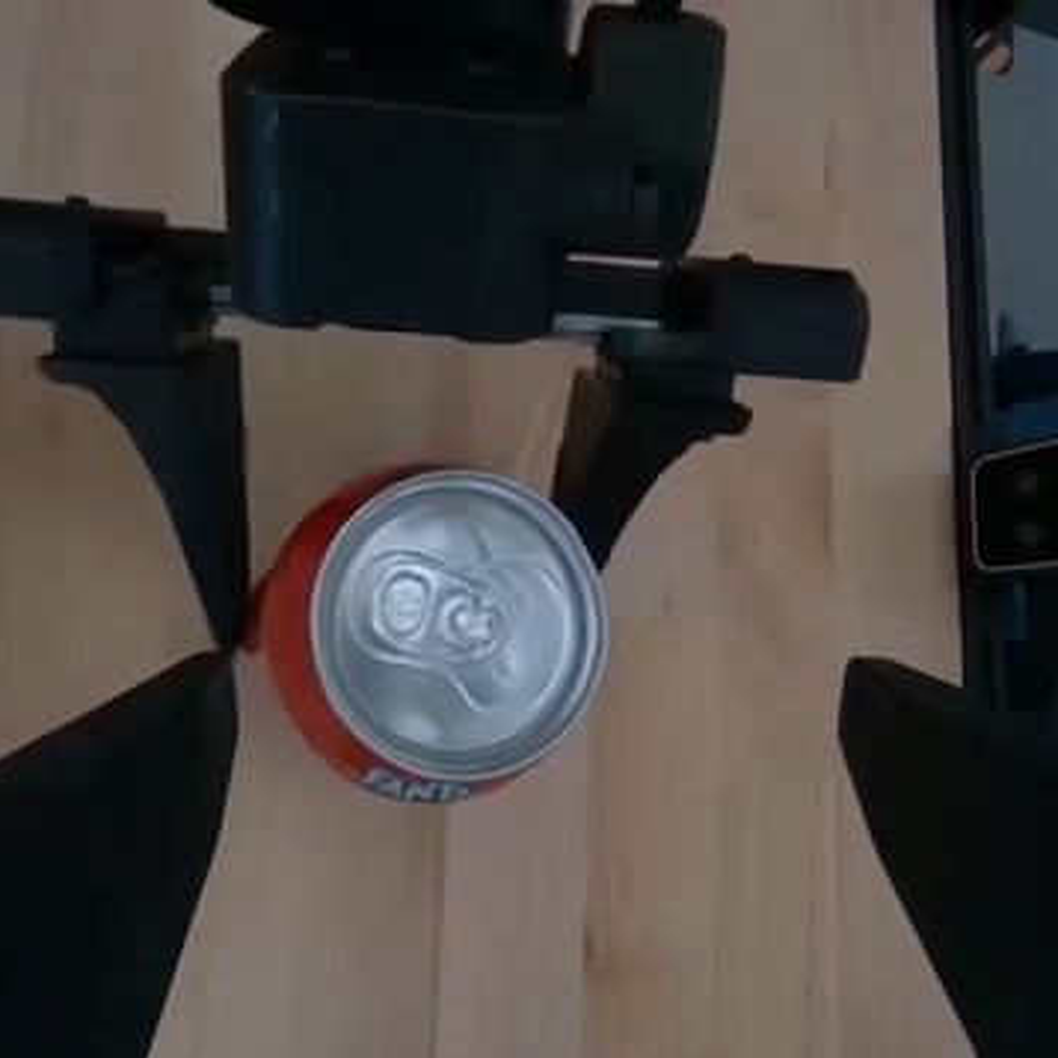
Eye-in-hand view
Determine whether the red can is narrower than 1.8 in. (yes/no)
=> No
